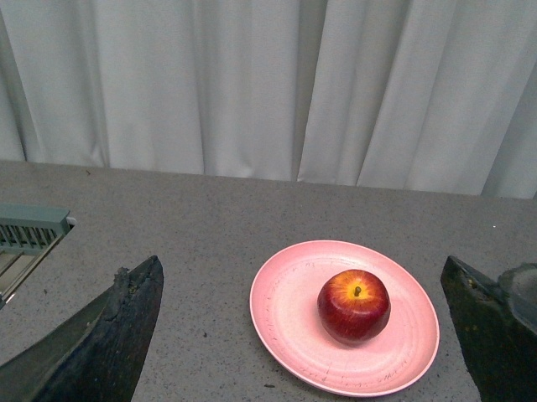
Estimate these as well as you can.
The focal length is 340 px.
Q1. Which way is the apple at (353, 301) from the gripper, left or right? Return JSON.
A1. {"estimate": "right"}

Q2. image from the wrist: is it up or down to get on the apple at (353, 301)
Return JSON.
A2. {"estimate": "down"}

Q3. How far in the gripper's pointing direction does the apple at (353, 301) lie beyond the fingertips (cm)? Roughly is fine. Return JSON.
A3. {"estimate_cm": 18}

